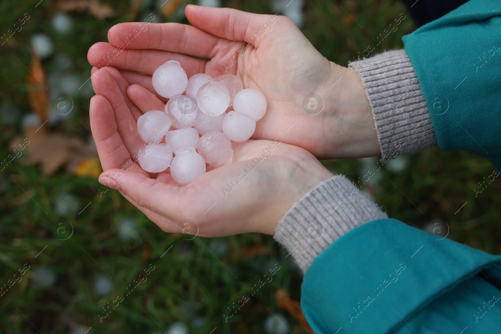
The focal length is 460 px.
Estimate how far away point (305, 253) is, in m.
0.267
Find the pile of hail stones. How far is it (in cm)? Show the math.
Pixel: (196, 121)
Edge pixels: (139, 161), (254, 89)
Apparent size = √((254 − 139)² + (161 − 89)²) = 136 px
Actual size ≈ 9.3 cm
Distance = focal length × actual size / apparent size = 460 × 9.3 / 136 = 31.5 cm
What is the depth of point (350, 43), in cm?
42.8
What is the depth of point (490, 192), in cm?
39.2
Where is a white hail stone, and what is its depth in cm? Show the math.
Pixel: (153, 125)
Edge pixels: (141, 137), (167, 114)
Apparent size = √((167 − 141)² + (137 − 114)²) = 35 px
Actual size ≈ 2.3 cm
Distance = focal length × actual size / apparent size = 460 × 2.3 / 35 = 30.2 cm
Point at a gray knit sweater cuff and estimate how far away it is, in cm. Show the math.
Pixel: (324, 218)
Edge pixels: (284, 245), (362, 193)
Apparent size = √((362 − 284)² + (245 − 193)²) = 94 px
Actual size ≈ 5.4 cm
Distance = focal length × actual size / apparent size = 460 × 5.4 / 94 = 26.4 cm
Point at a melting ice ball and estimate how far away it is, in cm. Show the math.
Pixel: (170, 79)
Edge pixels: (161, 95), (178, 62)
Apparent size = √((178 − 161)² + (95 − 62)²) = 37 px
Actual size ≈ 2.6 cm
Distance = focal length × actual size / apparent size = 460 × 2.6 / 37 = 32.3 cm
